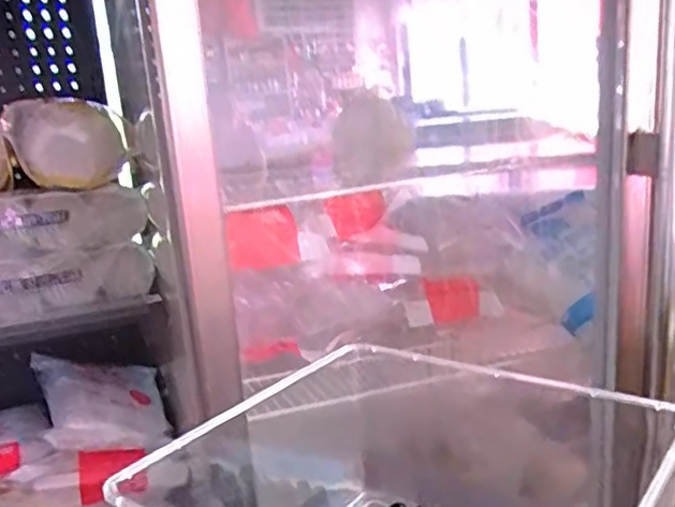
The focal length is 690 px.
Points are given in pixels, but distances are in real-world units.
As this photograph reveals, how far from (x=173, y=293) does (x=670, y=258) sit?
626 mm

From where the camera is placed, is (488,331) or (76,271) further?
(488,331)

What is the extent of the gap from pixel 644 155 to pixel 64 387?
0.869 meters

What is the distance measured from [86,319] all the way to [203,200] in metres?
0.304

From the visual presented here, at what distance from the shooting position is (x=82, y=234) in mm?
883

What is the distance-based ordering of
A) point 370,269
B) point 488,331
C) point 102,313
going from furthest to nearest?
point 488,331
point 370,269
point 102,313

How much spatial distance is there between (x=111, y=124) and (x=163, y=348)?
44.4cm

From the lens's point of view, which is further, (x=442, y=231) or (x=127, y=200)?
(x=442, y=231)

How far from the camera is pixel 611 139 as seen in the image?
0.905 meters

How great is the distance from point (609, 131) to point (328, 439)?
53.5 cm

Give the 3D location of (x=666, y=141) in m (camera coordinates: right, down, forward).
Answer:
(0.380, -0.129, 0.825)

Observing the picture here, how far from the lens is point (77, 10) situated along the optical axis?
3.346ft

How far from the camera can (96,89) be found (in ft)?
3.753

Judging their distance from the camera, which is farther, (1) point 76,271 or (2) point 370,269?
(2) point 370,269

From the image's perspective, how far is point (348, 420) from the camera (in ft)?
2.905

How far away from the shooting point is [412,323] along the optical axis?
1.069 meters

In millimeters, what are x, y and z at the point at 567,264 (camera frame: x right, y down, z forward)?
(385, 20, 1184)

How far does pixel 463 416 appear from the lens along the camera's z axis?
136.7 centimetres

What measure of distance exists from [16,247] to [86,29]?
38.0 cm

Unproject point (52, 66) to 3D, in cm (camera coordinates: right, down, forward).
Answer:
(-42.8, -28.0, 103.6)

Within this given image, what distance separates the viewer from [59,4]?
1033 millimetres

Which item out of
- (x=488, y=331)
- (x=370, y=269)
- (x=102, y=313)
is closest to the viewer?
(x=102, y=313)

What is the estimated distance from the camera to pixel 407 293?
3.451ft
